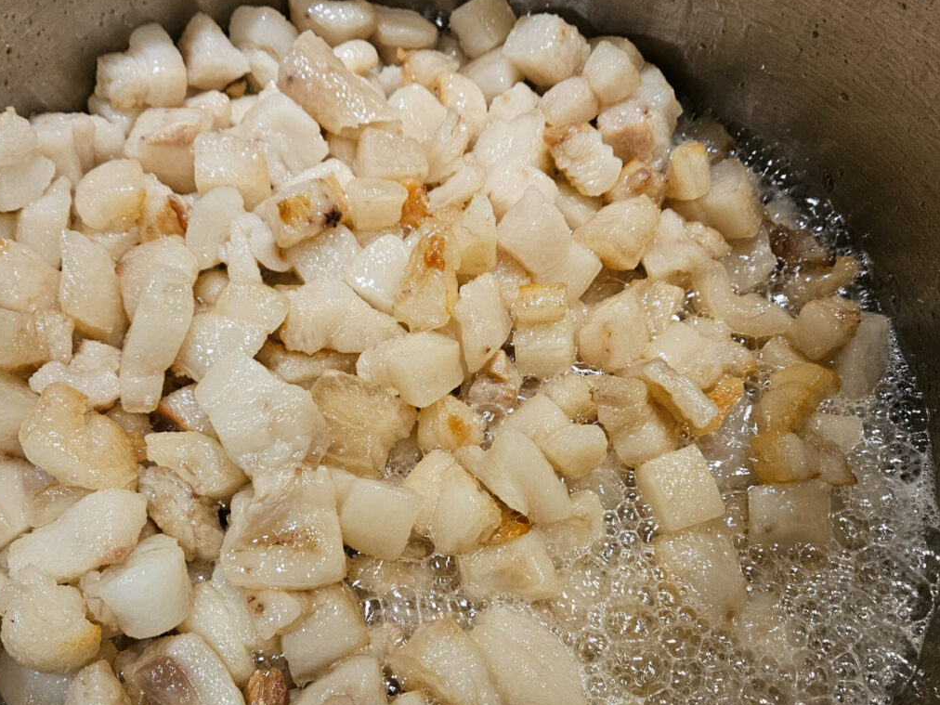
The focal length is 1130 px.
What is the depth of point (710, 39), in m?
0.254
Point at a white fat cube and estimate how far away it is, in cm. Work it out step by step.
Pixel: (81, 536)
Edges: (9, 571), (145, 506)
Size in the image = √((145 − 9)² + (571 − 506)²) = 151 px
Actual size ≈ 2.5 cm
Distance from the camera = focal length × actual size ÷ size in the image = 1130 × 2.5 ÷ 151 = 18.7 cm
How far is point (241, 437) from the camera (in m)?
0.195
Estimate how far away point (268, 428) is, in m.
0.195
